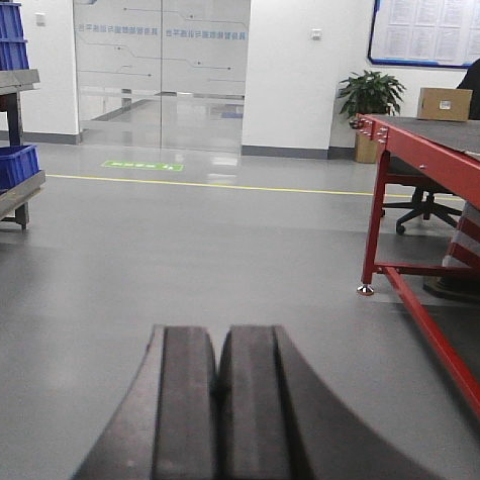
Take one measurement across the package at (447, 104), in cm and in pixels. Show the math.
Physical span ≈ 24.2 cm
Edges: (419, 103), (469, 105)
Span in pixels = √((469 - 419)² + (105 - 103)²) = 50 px
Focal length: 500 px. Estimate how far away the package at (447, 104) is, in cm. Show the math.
Distance from the camera = focal length × physical span / span in pixels = 500 × 24.2 / 50 = 242.0 cm
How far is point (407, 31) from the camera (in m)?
5.28
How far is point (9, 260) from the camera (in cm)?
250.1
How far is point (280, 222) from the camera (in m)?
3.26
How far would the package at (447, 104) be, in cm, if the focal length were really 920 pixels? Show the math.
Distance from the camera = focal length × physical span / span in pixels = 920 × 24.2 / 50 = 445.3 cm
